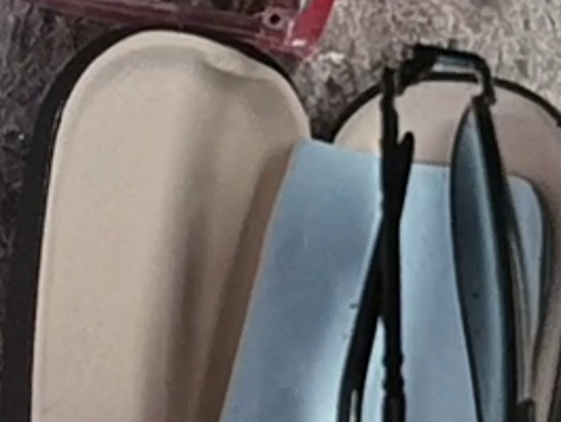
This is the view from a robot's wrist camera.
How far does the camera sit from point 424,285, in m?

approximately 0.098 m

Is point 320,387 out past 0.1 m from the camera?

yes

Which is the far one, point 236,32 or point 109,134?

point 236,32

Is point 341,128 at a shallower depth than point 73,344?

no

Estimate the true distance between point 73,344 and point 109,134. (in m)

approximately 0.035 m

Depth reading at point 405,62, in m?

approximately 0.158 m

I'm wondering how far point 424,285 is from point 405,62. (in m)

approximately 0.074 m

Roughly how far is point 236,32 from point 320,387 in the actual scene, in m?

approximately 0.078 m

